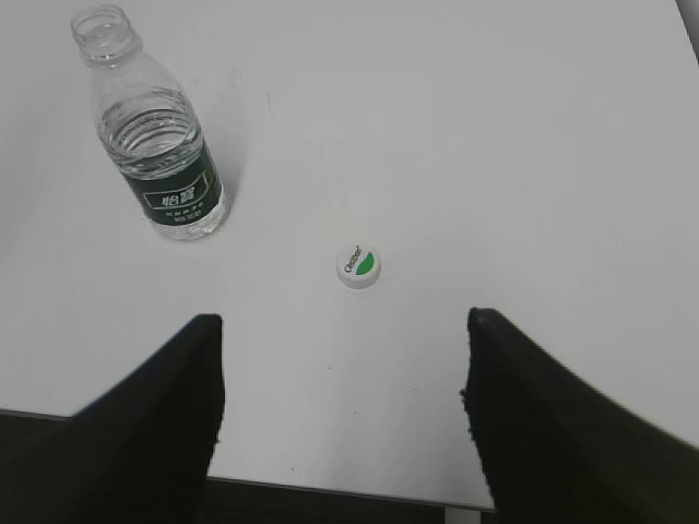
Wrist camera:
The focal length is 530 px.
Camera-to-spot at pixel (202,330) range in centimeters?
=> 10.6 centimeters.
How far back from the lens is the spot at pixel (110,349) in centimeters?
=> It's 35.4 centimeters away.
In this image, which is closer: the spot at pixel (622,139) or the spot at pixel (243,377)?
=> The spot at pixel (243,377), by the look of it.
